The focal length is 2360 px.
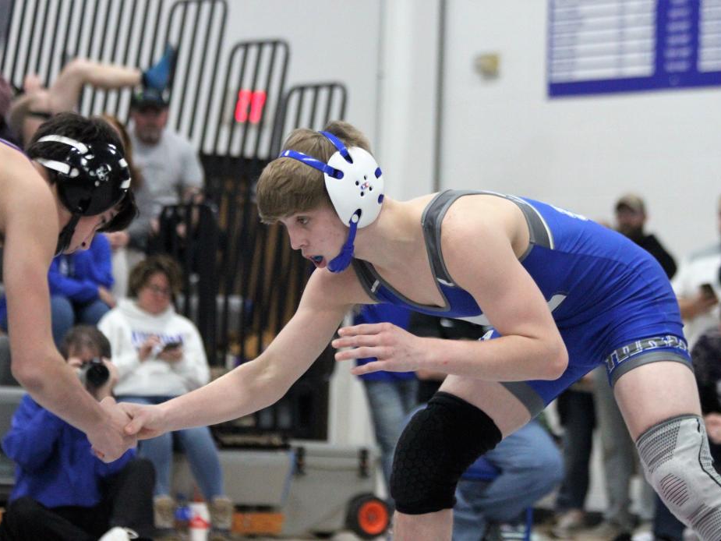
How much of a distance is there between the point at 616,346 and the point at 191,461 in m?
4.75

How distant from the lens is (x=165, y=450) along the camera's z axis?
991cm

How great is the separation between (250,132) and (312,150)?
12120 millimetres

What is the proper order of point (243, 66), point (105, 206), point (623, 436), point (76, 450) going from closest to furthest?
point (105, 206)
point (76, 450)
point (623, 436)
point (243, 66)

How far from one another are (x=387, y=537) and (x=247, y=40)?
7667mm

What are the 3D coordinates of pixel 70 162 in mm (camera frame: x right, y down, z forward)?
(-679, -253, 5534)

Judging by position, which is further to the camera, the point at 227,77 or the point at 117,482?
the point at 227,77

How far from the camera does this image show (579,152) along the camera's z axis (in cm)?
1568

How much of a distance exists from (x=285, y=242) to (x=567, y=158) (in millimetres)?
2768

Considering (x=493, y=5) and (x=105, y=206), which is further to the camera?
(x=493, y=5)

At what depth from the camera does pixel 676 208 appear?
14894mm

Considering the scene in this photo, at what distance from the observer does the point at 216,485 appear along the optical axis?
33.9 feet

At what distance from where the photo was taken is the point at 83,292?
1055 centimetres

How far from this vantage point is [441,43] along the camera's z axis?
16782mm

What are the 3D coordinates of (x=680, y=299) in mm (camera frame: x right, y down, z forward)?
(1518, 139, 11237)

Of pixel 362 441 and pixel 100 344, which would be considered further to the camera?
pixel 362 441

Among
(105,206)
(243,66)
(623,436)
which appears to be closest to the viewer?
(105,206)

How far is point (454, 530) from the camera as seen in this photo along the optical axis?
806cm

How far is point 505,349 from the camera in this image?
505 centimetres

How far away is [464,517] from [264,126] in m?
9.45

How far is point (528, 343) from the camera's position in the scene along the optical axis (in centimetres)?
508

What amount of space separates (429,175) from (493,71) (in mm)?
912

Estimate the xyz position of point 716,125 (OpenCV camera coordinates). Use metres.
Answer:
(2.21, -0.90, 14.68)
